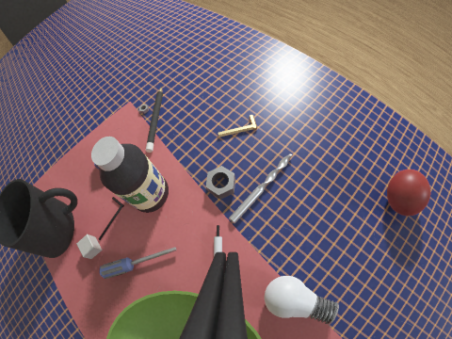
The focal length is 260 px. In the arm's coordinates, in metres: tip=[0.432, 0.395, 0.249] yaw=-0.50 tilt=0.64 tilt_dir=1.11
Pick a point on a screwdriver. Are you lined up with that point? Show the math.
Screwdriver: at (127, 264)
Going straight down, the gripper lands at: (242, 270)
Gap right in the picture ~ -0.132 m
Gap up in the picture ~ 0.001 m
Picture right, in the arm's axes = (cos(yaw), sin(yaw)) = (cos(-0.50), sin(-0.50)) = (0.878, -0.479)
Picture up, in the arm's axes = (-sin(yaw), cos(yaw)) = (0.479, 0.878)
Move = gap right * picture right + gap up * picture up = -0.132 * (0.878, -0.479) + 0.001 * (0.479, 0.878) = (-0.115, 0.064) m
Goal = tip + move = (0.432, 0.395) + (-0.115, 0.064) = (0.317, 0.459) m
Length of the move = sqrt((-0.115)**2 + 0.064**2) = 0.132 m
Lined up (within 0.02 m)? 0.132 >= 0.02, so no
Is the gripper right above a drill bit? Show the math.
Drill bit: at (258, 191)
Going straight down, the gripper lands at: (242, 270)
Gap right in the picture ~ 0.020 m
Gap up in the picture ~ 0.089 m
Picture right, in the arm's axes = (cos(yaw), sin(yaw)) = (cos(-0.50), sin(-0.50)) = (0.878, -0.479)
Picture up, in the arm's axes = (-sin(yaw), cos(yaw)) = (0.479, 0.878)
Move = gap right * picture right + gap up * picture up = 0.020 * (0.878, -0.479) + 0.089 * (0.479, 0.878) = (0.060, 0.069) m
Goal = tip + move = (0.432, 0.395) + (0.060, 0.069) = (0.492, 0.464) m
Length of the move = sqrt(0.060**2 + 0.069**2) = 0.091 m
Lined up (within 0.02 m)? 0.091 >= 0.02, so no
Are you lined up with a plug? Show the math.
Plug: at (217, 242)
Going straight down, the gripper lands at: (242, 270)
Gap right in the picture ~ -0.027 m
Gap up in the picture ~ 0.030 m
Picture right, in the arm's axes = (cos(yaw), sin(yaw)) = (cos(-0.50), sin(-0.50)) = (0.878, -0.479)
Picture up, in the arm's axes = (-sin(yaw), cos(yaw)) = (0.479, 0.878)
Move = gap right * picture right + gap up * picture up = -0.027 * (0.878, -0.479) + 0.030 * (0.479, 0.878) = (-0.009, 0.039) m
Goal = tip + move = (0.432, 0.395) + (-0.009, 0.039) = (0.423, 0.434) m
Length of the move = sqrt((-0.009)**2 + 0.039**2) = 0.040 m
Lined up (within 0.02 m)? 0.040 >= 0.02, so no
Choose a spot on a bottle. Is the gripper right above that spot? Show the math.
Bottle: at (130, 174)
Going straight down, the gripper lands at: (242, 270)
Gap right in the picture ~ -0.101 m
Gap up in the picture ~ 0.081 m
Picture right, in the arm's axes = (cos(yaw), sin(yaw)) = (cos(-0.50), sin(-0.50)) = (0.878, -0.479)
Picture up, in the arm's axes = (-sin(yaw), cos(yaw)) = (0.479, 0.878)
Move = gap right * picture right + gap up * picture up = -0.101 * (0.878, -0.479) + 0.081 * (0.479, 0.878) = (-0.050, 0.119) m
Goal = tip + move = (0.432, 0.395) + (-0.050, 0.119) = (0.382, 0.514) m
Length of the move = sqrt((-0.050)**2 + 0.119**2) = 0.129 m
Lined up (within 0.02 m)? 0.129 >= 0.02, so no
